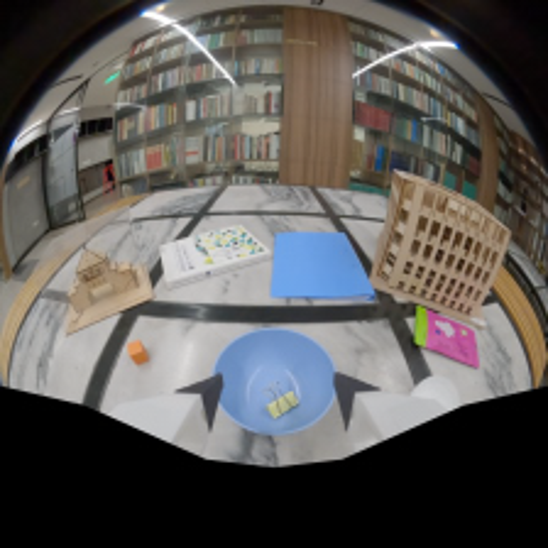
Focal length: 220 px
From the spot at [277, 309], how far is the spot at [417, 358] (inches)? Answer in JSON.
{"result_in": 11.8}
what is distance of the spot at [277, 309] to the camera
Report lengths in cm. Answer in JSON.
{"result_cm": 42.6}
